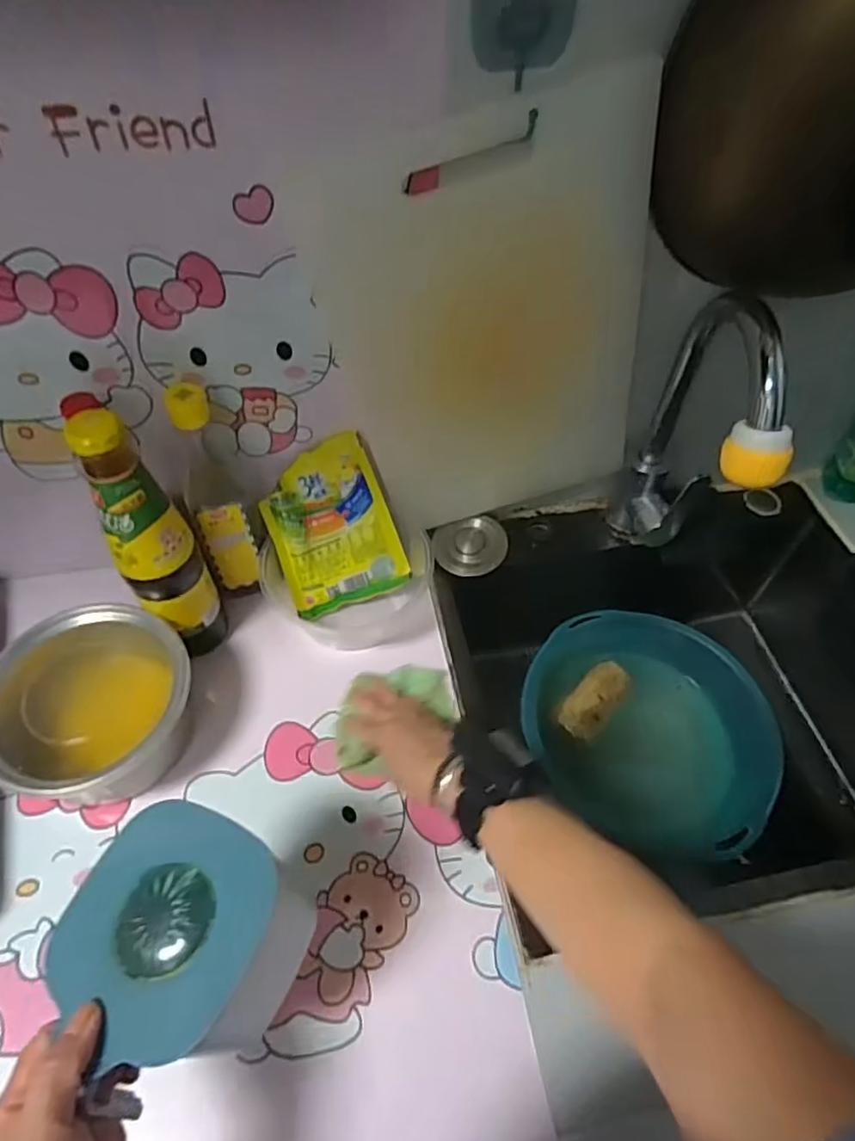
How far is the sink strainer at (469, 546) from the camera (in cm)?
70.1
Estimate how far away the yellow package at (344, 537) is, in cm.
62.8
